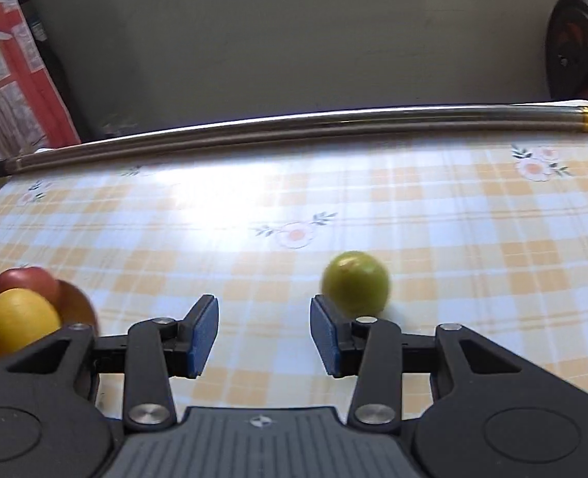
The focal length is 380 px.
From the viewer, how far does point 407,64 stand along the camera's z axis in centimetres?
125.9

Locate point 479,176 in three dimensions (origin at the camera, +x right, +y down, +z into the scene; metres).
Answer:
(0.174, -0.055, 0.327)

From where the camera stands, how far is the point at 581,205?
274 millimetres

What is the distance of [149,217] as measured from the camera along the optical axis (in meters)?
0.373

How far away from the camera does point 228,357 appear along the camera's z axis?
249 mm

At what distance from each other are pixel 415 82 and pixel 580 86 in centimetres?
63.2

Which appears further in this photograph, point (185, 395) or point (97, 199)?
point (97, 199)

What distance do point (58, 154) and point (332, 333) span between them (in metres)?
0.554

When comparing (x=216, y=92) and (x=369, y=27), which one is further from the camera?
(x=216, y=92)

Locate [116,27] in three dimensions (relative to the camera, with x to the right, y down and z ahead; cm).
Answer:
(-70.2, -84.7, 125.9)

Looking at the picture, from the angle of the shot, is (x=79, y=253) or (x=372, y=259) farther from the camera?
(x=79, y=253)

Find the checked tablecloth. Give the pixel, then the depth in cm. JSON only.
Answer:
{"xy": [496, 229], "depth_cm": 28.2}

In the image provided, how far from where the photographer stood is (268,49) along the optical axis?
1294mm

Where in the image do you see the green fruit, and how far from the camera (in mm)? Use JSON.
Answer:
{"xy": [357, 284], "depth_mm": 225}

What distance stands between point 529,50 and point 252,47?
41.48 inches

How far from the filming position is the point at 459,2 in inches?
41.46

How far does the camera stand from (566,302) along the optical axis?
0.724 feet

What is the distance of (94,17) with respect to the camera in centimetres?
122.5

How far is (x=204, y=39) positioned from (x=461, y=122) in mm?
1220
